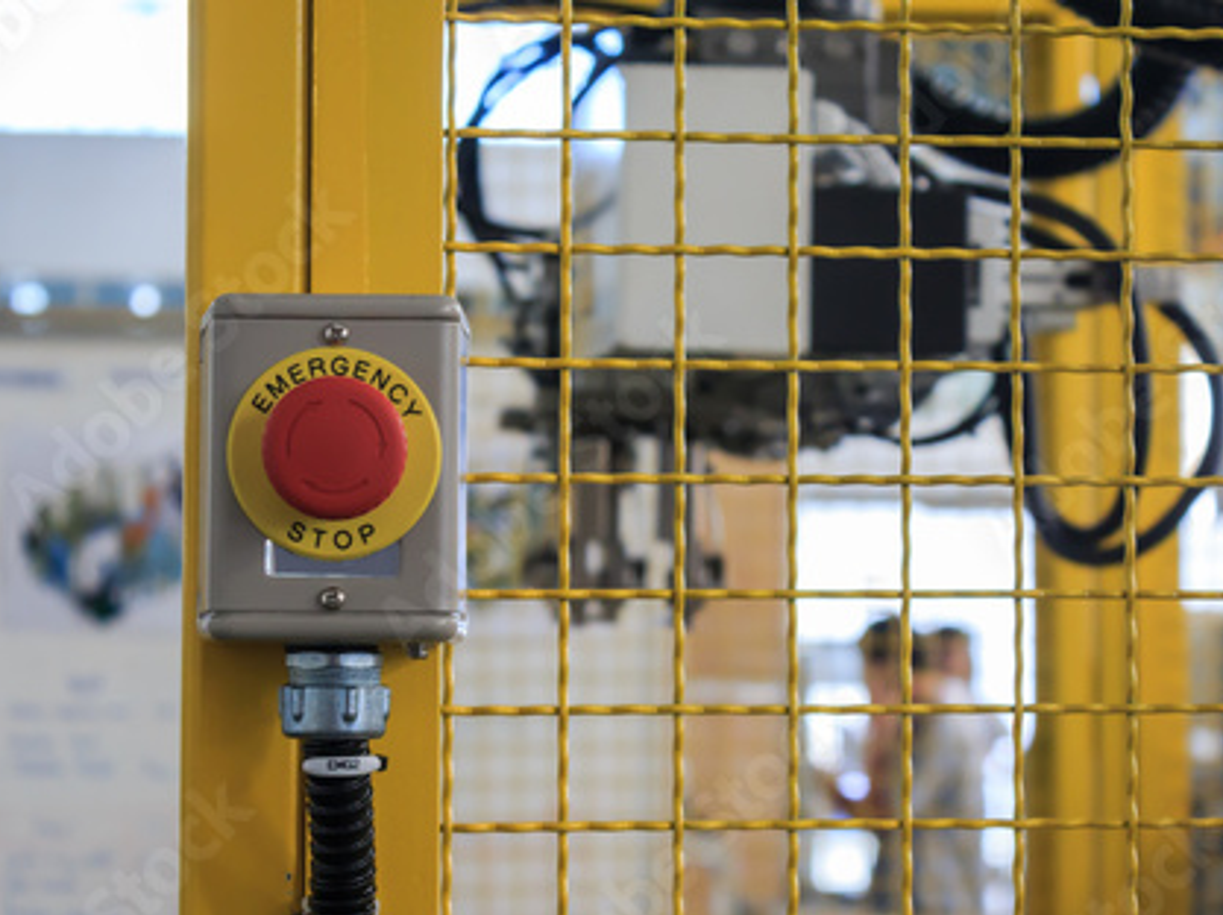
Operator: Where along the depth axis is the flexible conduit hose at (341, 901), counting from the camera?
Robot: Roughly 0.683 metres.
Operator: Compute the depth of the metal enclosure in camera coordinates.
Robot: Roughly 0.696 metres.
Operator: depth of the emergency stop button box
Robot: Roughly 0.687 metres.
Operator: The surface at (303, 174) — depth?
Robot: Roughly 0.725 metres.
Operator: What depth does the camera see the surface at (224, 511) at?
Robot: Roughly 0.700 metres.
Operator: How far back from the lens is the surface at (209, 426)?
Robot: Roughly 0.701 metres.
